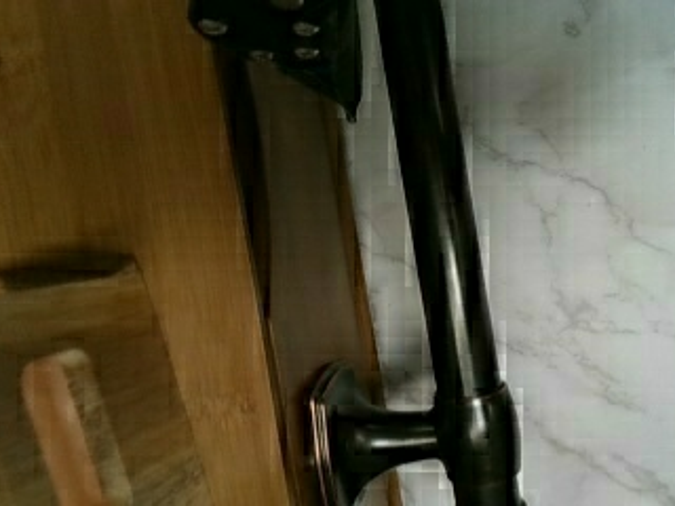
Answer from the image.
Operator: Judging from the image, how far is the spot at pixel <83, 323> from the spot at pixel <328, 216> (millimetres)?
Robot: 118
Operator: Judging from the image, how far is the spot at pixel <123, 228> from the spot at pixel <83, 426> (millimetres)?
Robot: 57
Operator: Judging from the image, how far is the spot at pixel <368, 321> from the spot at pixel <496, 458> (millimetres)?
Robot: 100
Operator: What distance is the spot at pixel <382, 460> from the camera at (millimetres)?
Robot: 216
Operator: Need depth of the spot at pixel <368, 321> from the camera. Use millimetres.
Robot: 290
